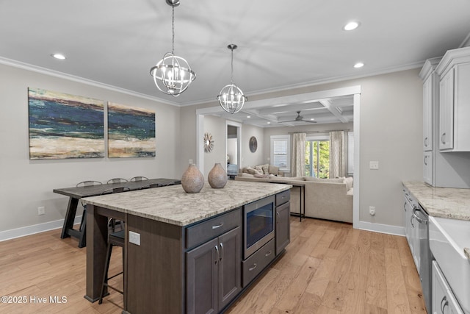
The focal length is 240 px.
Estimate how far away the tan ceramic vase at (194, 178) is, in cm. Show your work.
Endpoints: (192, 163), (192, 193)
Actual size ≈ 30.6 cm
Size in the image = 193 - 163 = 30 px
Depth = focal length * actual size / size in the image = 240 * 30.6 / 30 = 244.8 cm
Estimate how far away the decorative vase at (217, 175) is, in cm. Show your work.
Endpoints: (217, 162), (217, 188)
Actual size ≈ 29.3 cm
Size in the image = 188 - 162 = 26 px
Depth = focal length * actual size / size in the image = 240 * 29.3 / 26 = 270.5 cm
